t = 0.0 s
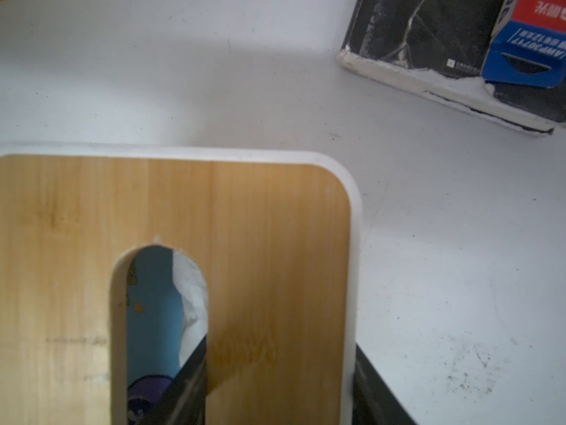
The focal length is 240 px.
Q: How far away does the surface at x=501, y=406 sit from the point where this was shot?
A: 185 millimetres or so.
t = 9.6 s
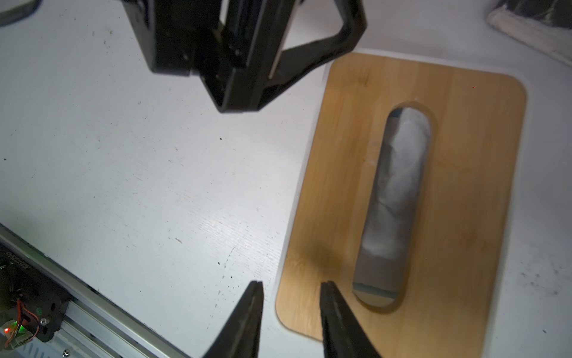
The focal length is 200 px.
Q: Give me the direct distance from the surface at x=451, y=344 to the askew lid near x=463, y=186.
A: It's about 82 millimetres.
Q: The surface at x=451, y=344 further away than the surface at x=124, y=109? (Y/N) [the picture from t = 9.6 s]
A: N
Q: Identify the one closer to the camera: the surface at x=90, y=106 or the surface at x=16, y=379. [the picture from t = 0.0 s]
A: The surface at x=16, y=379 is nearer the lens.
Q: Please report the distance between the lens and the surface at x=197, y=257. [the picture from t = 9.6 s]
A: I'd say 246 millimetres.
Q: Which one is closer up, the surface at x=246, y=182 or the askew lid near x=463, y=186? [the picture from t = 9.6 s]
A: the askew lid near x=463, y=186
